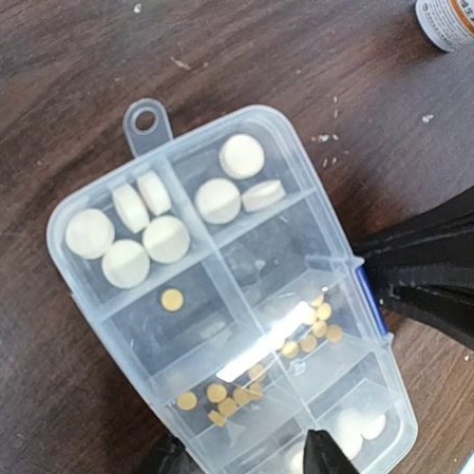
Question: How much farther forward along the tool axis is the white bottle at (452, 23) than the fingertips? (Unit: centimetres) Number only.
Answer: 9

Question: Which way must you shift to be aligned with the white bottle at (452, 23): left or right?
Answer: right

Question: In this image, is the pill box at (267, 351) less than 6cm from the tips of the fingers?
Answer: Yes

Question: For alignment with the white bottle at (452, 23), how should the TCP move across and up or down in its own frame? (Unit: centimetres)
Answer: 10 to the right; 14 up

